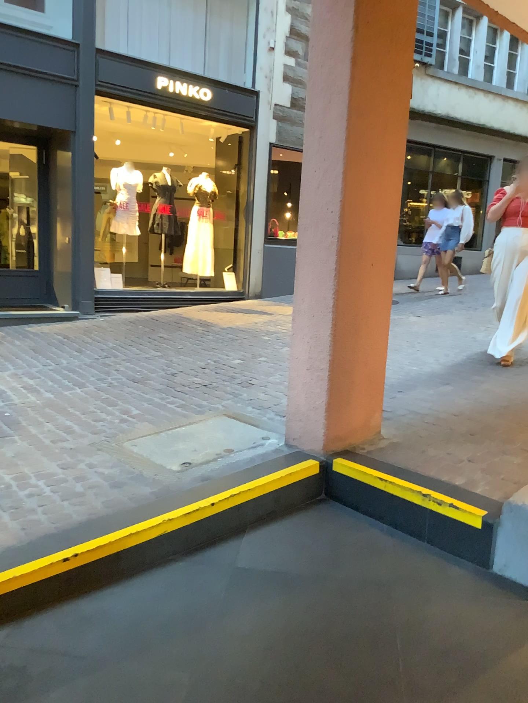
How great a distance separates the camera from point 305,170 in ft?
9.44

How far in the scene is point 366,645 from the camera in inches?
71.3

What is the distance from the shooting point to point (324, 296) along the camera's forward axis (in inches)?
114

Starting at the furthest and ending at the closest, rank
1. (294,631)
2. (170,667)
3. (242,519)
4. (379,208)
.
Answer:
(379,208) → (242,519) → (294,631) → (170,667)

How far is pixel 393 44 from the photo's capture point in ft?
9.12

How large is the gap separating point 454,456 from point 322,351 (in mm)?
831

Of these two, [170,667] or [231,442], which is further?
[231,442]

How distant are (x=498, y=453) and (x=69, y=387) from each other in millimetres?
2873

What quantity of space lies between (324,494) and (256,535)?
518 millimetres

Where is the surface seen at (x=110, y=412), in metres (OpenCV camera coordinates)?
(-0.95, 0.42, 3.63)

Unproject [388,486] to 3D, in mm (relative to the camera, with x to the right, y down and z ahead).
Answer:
(563, 643, 2631)

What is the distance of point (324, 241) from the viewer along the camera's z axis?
2.88 meters

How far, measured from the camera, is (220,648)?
5.79ft

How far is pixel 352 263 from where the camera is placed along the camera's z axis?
113 inches

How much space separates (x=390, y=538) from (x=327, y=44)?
2.27 m

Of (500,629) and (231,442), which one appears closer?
(500,629)

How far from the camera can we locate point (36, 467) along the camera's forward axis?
2.78m

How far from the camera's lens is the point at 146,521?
2.23 meters

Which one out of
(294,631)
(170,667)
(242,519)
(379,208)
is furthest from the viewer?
(379,208)

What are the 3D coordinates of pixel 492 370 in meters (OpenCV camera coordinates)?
(1.75, 0.21, 4.44)

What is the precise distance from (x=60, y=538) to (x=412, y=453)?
1725 millimetres

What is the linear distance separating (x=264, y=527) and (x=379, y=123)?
197 centimetres
